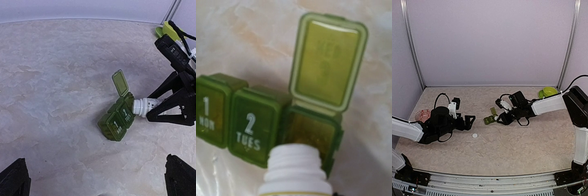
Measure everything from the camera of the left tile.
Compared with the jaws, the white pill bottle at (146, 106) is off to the right.
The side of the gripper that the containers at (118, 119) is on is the right.
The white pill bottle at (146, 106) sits 25.7 cm from the camera.
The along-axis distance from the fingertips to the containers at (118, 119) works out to 12.9 cm.
